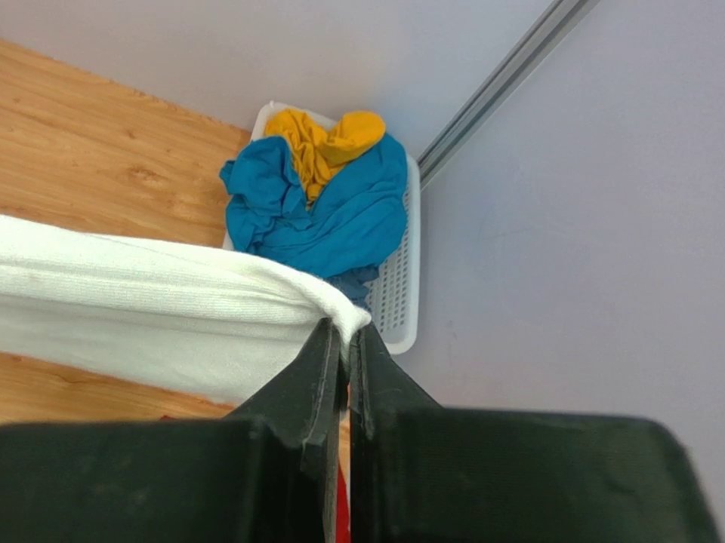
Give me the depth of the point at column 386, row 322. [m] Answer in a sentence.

Relative to the camera, the point at column 386, row 322 sits at a depth of 0.687 metres.

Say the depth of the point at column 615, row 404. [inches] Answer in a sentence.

Seen from the camera, the point at column 615, row 404 lies at a depth of 15.5 inches.

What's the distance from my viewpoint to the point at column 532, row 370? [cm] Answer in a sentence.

The point at column 532, row 370 has a depth from the camera of 48.7 centimetres.

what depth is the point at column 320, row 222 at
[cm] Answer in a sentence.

Along the camera's viewing axis, the point at column 320, row 222 is 62.8 centimetres out.

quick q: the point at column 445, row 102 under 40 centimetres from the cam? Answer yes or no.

No.

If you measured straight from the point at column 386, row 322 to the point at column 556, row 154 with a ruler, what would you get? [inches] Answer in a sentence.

The distance of the point at column 386, row 322 from the point at column 556, row 154 is about 12.0 inches.

